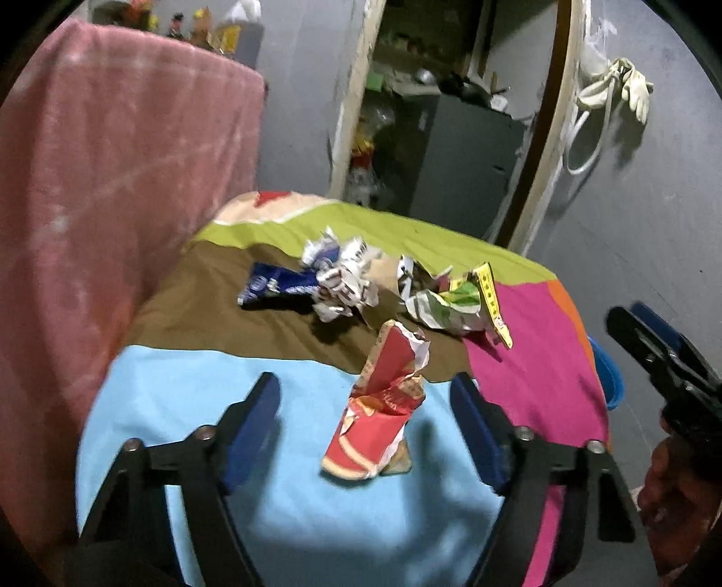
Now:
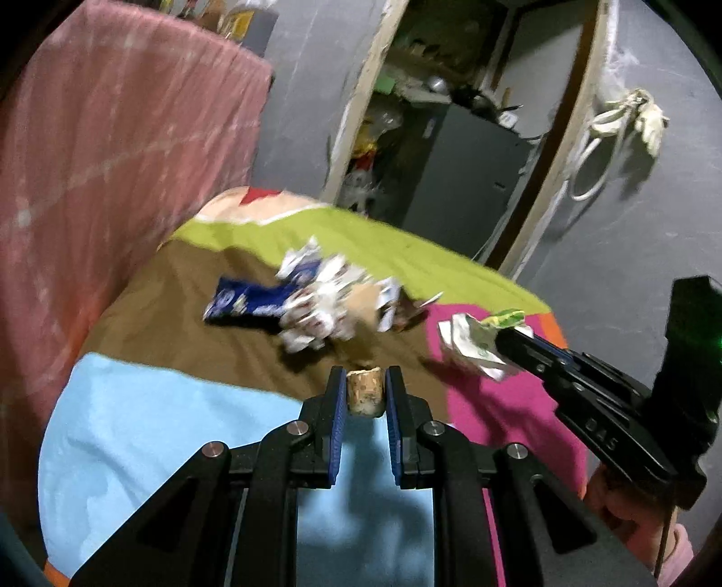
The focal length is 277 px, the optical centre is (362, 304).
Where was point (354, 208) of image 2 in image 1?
[360, 204]
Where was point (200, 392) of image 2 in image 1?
[243, 367]
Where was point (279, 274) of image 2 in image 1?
[302, 261]
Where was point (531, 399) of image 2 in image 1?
[549, 362]
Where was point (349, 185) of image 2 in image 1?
[352, 184]
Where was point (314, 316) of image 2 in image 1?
[344, 285]
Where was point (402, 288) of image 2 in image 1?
[415, 263]
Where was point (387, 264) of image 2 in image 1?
[399, 247]
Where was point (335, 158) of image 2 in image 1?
[337, 157]
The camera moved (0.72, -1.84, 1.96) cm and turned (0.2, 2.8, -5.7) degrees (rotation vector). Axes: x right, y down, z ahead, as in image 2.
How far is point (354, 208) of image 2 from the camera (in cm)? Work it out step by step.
Match in image 1: (360, 204)
Lens distortion: small
With the camera's turn undone = (360, 204) rotated by (-0.2, -2.8, 5.7) degrees = (356, 205)
Shift in y = 205 - 208 = -3 px, too small to triangulate
Depth ≈ 157.2 cm
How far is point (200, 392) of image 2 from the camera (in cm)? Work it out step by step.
Match in image 1: (243, 367)
Lens distortion: too large to triangulate
Depth ≈ 12.8 cm
